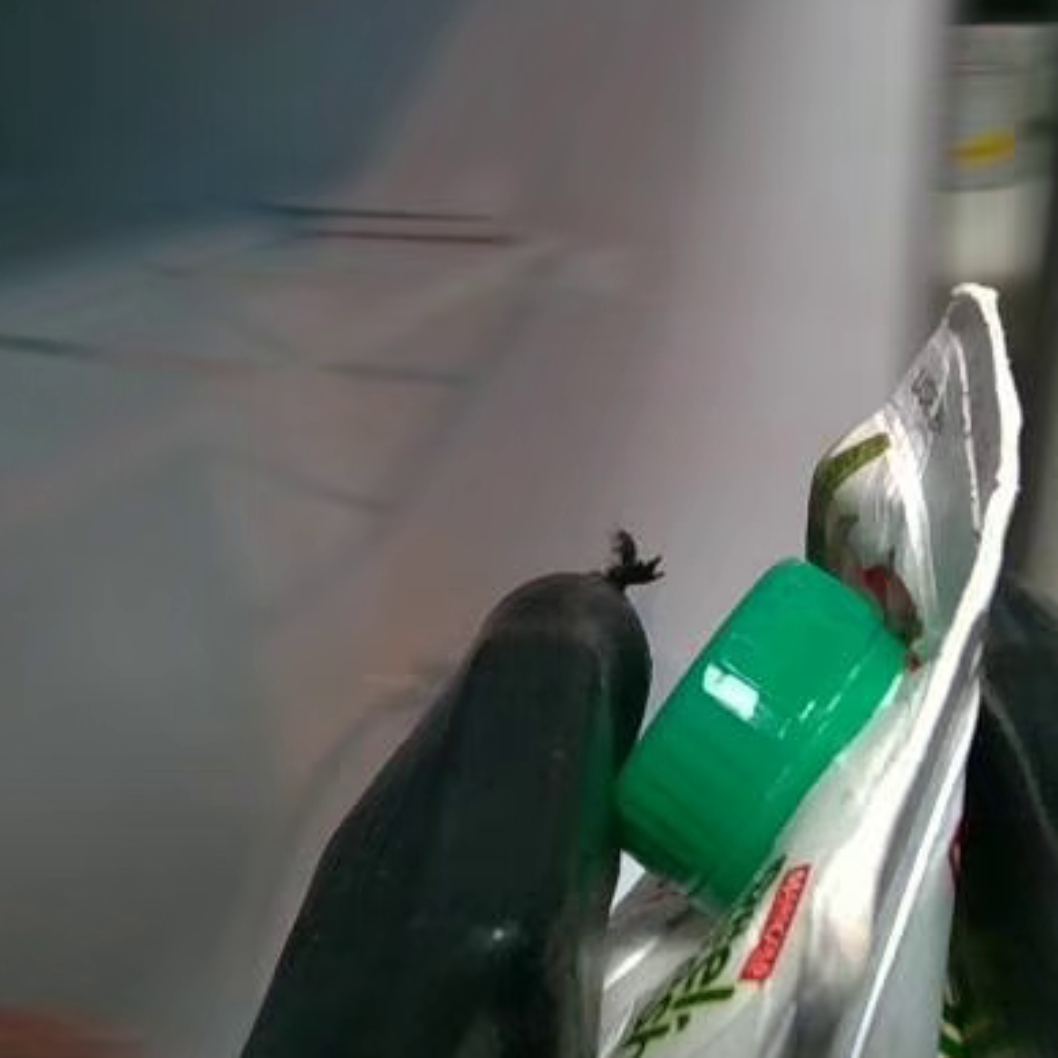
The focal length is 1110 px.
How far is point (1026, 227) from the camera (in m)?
0.291
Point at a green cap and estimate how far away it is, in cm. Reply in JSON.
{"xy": [803, 662], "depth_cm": 7.6}
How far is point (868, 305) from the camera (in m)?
0.311
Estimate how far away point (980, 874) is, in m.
0.068
